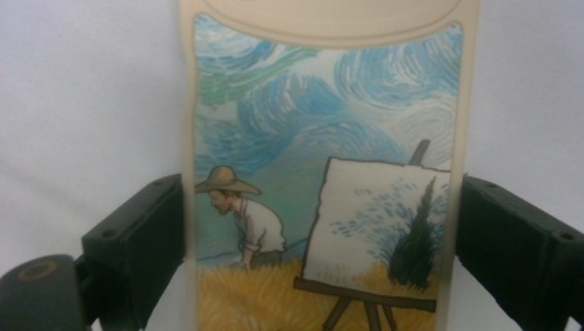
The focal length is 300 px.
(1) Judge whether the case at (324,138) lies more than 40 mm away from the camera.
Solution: Yes
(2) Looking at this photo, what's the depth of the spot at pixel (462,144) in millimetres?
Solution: The range from the camera to the spot at pixel (462,144) is 80 mm.
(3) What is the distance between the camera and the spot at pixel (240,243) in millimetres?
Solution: The camera is separated from the spot at pixel (240,243) by 80 mm.
